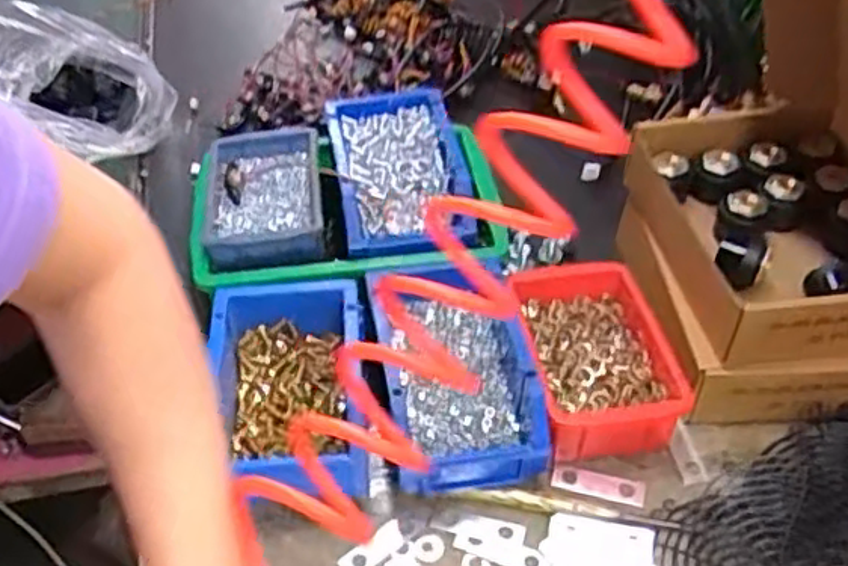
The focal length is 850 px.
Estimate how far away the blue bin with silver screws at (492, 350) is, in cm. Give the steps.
Endpoints: (441, 263), (478, 488)
Real span ≈ 16.1 cm
Span in the image = sqrt((478 - 441)^2 + (488 - 263)^2) = 228 px
Distance = focal length * real span / span in the image = 850 * 16.1 / 228 = 60.0 cm
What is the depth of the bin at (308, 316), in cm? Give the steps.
Endpoints: (304, 281), (305, 492)
Real span ≈ 14.7 cm
Span in the image = sqrt((305 - 304)^2 + (492 - 281)^2) = 211 px
Distance = focal length * real span / span in the image = 850 * 14.7 / 211 = 59.2 cm
